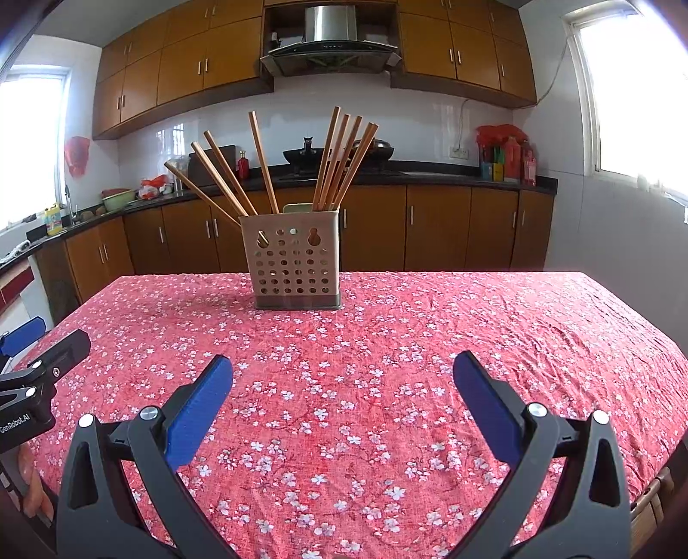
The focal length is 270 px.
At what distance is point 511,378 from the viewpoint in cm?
23.3

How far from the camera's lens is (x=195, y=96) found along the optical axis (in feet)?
4.293

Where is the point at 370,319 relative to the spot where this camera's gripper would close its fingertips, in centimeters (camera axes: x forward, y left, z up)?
(23.2, -3.6, -1.8)

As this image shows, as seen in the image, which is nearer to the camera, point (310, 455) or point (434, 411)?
point (310, 455)

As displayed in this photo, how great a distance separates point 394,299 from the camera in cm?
41.2

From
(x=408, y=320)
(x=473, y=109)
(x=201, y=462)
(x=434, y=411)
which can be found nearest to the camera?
(x=201, y=462)

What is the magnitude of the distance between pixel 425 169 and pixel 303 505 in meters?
2.120

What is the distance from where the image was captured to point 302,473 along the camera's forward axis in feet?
0.522

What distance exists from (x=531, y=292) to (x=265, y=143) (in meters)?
1.951

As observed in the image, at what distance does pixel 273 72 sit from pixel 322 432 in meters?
2.087

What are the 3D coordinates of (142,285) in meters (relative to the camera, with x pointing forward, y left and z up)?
(0.469, 0.449, -0.014)

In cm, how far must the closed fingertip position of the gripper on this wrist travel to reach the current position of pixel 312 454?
11.5

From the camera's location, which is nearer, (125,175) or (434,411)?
(434,411)

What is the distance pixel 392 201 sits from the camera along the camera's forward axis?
1431 millimetres

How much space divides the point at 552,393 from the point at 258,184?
1.508m

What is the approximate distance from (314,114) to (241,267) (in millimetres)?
1231

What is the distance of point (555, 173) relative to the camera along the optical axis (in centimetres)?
134.4

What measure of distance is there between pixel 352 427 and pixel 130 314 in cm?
42.9

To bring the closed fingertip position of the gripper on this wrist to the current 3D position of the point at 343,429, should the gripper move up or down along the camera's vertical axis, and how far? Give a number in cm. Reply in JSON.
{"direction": "down", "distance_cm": 9.1}

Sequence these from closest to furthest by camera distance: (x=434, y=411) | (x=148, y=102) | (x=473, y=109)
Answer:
(x=434, y=411)
(x=148, y=102)
(x=473, y=109)

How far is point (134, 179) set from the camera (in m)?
1.764

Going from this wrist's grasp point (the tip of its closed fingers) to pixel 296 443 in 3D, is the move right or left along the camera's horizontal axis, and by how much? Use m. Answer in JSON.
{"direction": "left", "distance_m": 0.040}

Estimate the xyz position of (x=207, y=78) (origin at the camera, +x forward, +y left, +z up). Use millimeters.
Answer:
(1207, 901, 1338)

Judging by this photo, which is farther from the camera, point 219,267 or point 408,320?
point 219,267

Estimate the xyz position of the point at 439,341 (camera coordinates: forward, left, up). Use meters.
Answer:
(0.308, -0.118, -0.077)

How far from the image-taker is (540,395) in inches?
7.87

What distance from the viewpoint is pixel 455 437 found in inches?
7.14
